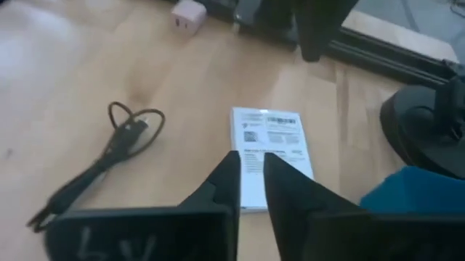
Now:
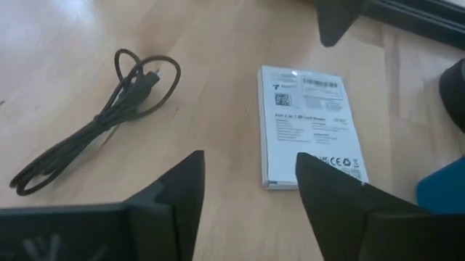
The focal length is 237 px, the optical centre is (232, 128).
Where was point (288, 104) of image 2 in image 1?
[254, 140]
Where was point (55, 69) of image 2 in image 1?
[54, 117]
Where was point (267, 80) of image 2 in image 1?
[237, 120]
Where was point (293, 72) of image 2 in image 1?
[259, 111]
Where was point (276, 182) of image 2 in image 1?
[245, 207]
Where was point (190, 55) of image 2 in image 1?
[172, 99]
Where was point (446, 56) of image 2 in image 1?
[385, 87]
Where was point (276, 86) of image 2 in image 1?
[245, 125]
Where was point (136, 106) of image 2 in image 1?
[127, 149]
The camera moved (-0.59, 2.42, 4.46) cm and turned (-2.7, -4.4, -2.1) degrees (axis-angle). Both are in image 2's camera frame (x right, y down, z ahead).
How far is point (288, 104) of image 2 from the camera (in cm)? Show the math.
In image 1: (254, 140)
Lens distortion: small
Corrected for the turn = (254, 140) rotated by (2.7, 4.4, 2.1) degrees = (272, 130)
Shift in y = 130 − 104 = 26 px
Pixels from centre = 130 − 128 = 2 px
Depth = (focal length × move down − pixels from centre × move ahead) / shift = (237 × 2.42 − 2 × 4.46) / 26 = (573.54 − 8.92) / 26 = 564.62 / 26 = 21.7 cm
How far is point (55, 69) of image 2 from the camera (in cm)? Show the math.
In image 1: (54, 117)
Lens distortion: small
Corrected for the turn = (54, 117) rotated by (2.7, 4.4, 2.1) degrees = (81, 101)
Shift in y = 101 − 69 = 32 px
Pixels from centre = 101 − 128 = -27 px
Depth = (focal length × move down − pixels from centre × move ahead) / shift = (237 × 2.42 − (-27) × 4.46) / 32 = (573.54 − (-120.42)) / 32 = 693.96 / 32 = 21.7 cm
